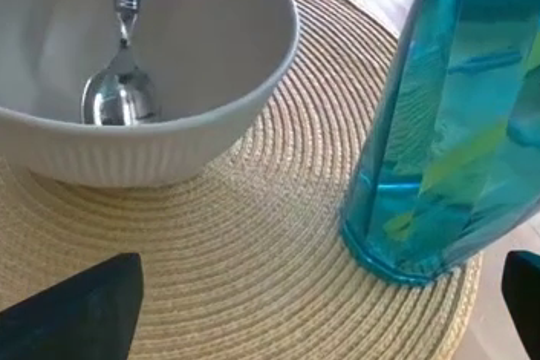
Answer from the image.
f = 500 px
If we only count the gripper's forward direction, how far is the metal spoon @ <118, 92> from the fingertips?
15.4 centimeters

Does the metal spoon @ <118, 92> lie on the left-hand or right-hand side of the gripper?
Left

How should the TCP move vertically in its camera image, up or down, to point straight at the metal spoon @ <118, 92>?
Up

